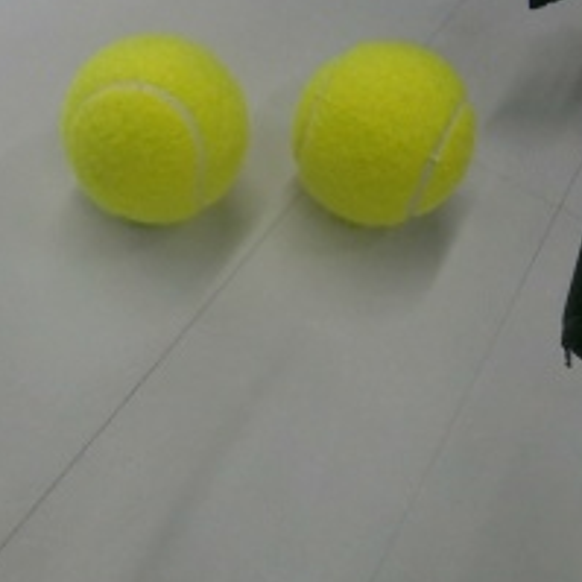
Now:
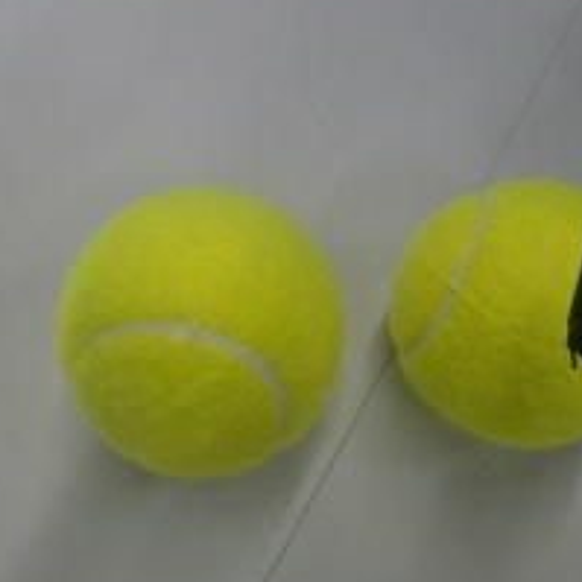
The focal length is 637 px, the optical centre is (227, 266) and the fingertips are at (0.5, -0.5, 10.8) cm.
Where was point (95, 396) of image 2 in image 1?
[81, 138]
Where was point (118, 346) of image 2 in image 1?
[98, 99]
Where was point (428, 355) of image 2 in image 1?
[308, 149]
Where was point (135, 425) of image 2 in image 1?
[105, 150]
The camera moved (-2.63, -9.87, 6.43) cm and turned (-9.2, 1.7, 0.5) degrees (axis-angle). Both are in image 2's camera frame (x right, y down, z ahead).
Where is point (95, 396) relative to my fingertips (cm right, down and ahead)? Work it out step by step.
Same point in image 1: (81, 138)
Lens distortion: small
Corrected for the turn = (81, 138) rotated by (9.2, -1.7, -0.5) degrees = (52, 27)
Shift in y = 27 - 396 = -369 px
Pixels from centre = 27 - 266 = -239 px
Depth = (focal length * move down - pixels from centre * move ahead) / shift = (637 * (-9.87) - (-239) * 6.43) / (-369) = (-6287.19 - (-1536.77)) / (-369) = -4750.42 / (-369) = 12.9 cm
Right of the camera = (x - centre x) * depth / focal length = (95 - 227) * 12.9 / 637 = -2.7 cm
Down from the camera = (y - centre y) * depth / focal length = (396 - 266) * 12.9 / 637 = 2.6 cm
From the fingertips = (right, down, depth) - fingertips = (-2.7, 2.6, 12.9) - (0.5, -0.5, 10.8) = (-3.2, 3.1, 2.1) cm
Would closing now pinch that exact spot? no
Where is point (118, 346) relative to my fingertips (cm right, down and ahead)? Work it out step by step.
Same point in image 1: (98, 99)
Lens distortion: small
Corrected for the turn = (98, 99) rotated by (9.2, -1.7, -0.5) degrees = (68, -16)
Shift in y = -16 - 346 = -362 px
Pixels from centre = -16 - 266 = -282 px
Depth = (focal length * move down - pixels from centre * move ahead) / shift = (637 * (-9.87) - (-282) * 6.43) / (-362) = (-6287.19 - (-1813.26)) / (-362) = -4473.93 / (-362) = 12.4 cm
Right of the camera = (x - centre x) * depth / focal length = (118 - 227) * 12.4 / 637 = -2.1 cm
Down from the camera = (y - centre y) * depth / focal length = (346 - 266) * 12.4 / 637 = 1.6 cm
From the fingertips = (right, down, depth) - fingertips = (-2.1, 1.6, 12.4) - (0.5, -0.5, 10.8) = (-2.6, 2.1, 1.6) cm
Would closing now pinch that exact spot? no
